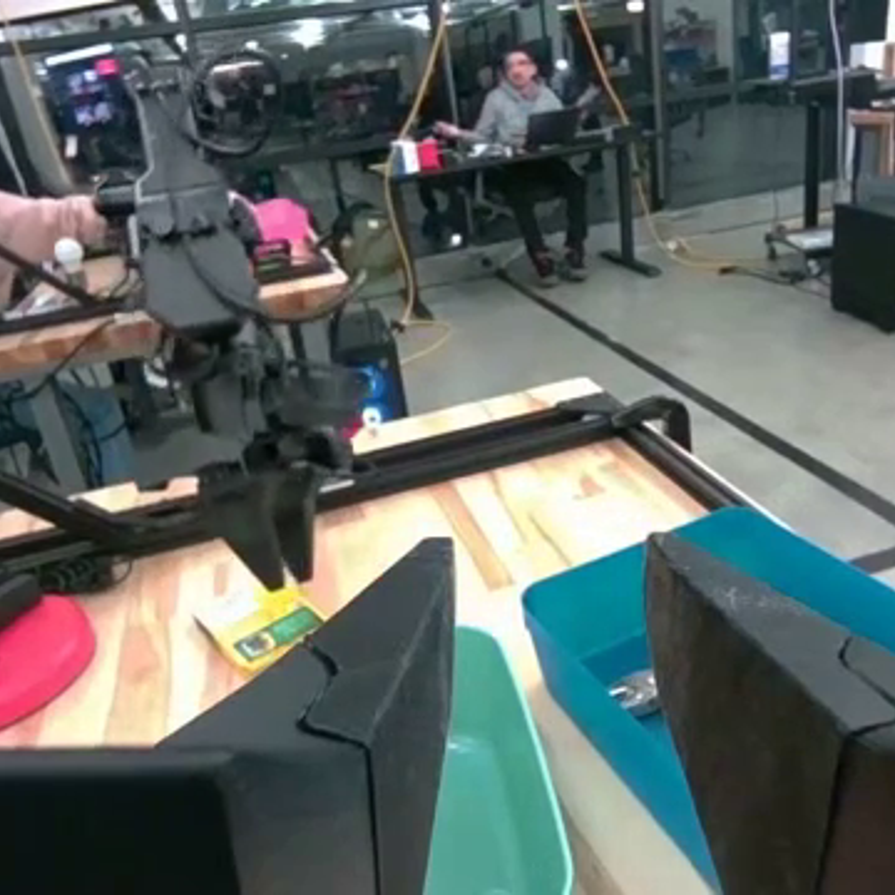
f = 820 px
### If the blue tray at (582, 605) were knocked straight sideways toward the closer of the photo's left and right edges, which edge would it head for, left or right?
Right.

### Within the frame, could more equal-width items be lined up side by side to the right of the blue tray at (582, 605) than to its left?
No.

